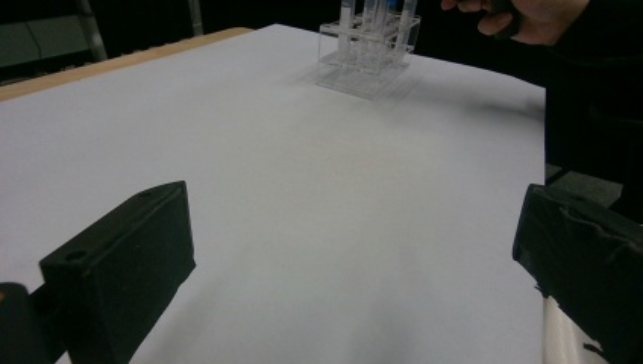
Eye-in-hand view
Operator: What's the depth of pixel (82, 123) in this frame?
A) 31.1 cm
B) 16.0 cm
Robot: A
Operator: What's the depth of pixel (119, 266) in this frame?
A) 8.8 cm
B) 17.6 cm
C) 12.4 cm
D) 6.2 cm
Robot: D
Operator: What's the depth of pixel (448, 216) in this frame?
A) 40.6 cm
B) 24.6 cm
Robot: B
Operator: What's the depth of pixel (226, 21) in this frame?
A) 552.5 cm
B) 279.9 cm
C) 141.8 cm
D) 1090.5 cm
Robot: C
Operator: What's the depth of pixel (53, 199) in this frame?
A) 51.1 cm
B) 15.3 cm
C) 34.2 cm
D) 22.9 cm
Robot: D
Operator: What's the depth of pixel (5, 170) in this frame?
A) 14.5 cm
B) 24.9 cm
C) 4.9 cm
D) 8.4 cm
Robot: B
